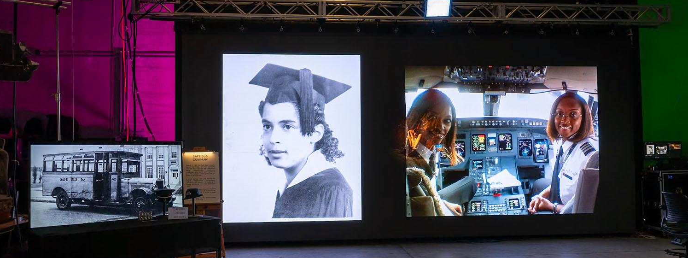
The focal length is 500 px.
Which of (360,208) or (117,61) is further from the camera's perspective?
(117,61)

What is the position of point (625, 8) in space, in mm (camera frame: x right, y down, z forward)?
(3959, -1693, 6923)

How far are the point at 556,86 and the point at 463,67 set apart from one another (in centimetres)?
141

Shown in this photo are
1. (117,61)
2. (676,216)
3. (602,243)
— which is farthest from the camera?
(117,61)

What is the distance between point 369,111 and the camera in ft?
22.8

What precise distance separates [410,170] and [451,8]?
2.25 meters

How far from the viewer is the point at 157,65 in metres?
8.28

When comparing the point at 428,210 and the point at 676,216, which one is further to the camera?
the point at 428,210

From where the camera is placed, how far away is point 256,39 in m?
6.91

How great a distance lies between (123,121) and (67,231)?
182 inches

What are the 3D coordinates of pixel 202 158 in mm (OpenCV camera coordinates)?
(-1604, 338, 5667)

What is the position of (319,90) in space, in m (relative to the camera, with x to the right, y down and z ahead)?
(-0.34, -0.54, 6.87)

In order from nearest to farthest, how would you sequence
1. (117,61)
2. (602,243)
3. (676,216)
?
(676,216) < (602,243) < (117,61)

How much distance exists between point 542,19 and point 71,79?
7.30 metres

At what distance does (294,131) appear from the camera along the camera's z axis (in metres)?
6.78

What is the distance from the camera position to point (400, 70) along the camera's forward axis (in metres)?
7.04

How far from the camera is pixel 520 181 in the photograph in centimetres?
704

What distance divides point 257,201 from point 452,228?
109 inches

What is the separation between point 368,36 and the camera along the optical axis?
7028mm

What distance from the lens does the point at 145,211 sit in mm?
4411

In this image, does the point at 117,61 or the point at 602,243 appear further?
the point at 117,61

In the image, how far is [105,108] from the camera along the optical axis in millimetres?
8173

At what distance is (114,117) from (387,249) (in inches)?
195
